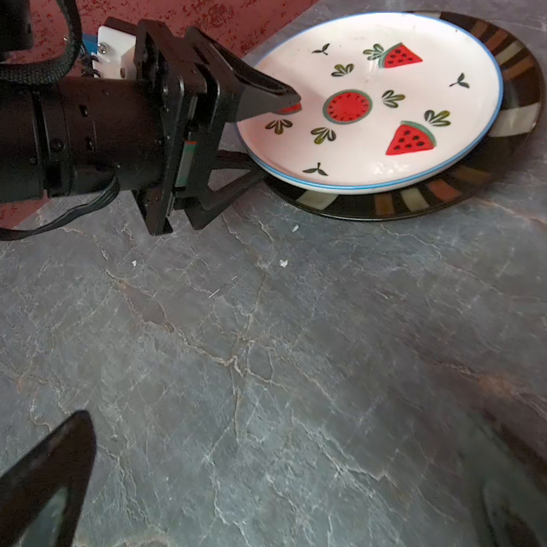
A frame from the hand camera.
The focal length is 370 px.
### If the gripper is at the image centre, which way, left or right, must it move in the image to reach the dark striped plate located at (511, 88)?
right

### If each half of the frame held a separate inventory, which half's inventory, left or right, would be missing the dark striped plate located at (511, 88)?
left

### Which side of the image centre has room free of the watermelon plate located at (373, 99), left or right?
left

